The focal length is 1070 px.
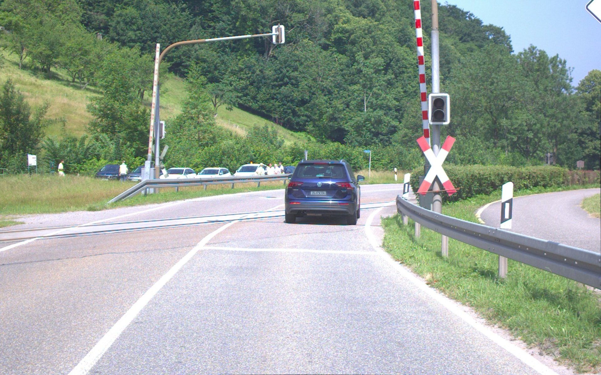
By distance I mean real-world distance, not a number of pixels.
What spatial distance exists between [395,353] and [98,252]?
9764 mm

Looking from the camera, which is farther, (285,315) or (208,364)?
(285,315)

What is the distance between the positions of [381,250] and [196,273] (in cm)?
589

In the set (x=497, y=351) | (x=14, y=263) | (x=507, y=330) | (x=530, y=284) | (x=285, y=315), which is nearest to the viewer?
(x=497, y=351)

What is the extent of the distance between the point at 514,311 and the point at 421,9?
14.0m

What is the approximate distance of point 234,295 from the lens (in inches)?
493

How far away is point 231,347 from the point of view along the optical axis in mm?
8967

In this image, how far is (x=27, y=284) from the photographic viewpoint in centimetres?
1313

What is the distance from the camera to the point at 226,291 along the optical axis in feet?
42.0

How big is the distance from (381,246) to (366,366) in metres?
12.5

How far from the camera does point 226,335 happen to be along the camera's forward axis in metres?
9.69

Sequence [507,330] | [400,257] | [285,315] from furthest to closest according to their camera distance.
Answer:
[400,257] → [285,315] → [507,330]

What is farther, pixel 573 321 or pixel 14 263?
pixel 14 263

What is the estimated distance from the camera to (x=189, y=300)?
11976 mm

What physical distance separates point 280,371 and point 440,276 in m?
6.95

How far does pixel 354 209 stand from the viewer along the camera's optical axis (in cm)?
2583

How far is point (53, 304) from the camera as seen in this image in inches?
453

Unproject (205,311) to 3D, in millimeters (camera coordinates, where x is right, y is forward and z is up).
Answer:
(-962, 11056, -1307)

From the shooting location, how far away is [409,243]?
65.1 ft

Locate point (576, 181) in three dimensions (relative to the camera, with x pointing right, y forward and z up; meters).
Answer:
(12.75, 49.22, 0.11)

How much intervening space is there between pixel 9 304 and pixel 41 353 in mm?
3017

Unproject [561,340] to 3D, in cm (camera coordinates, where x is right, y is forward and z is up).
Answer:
(218, 889, -129)
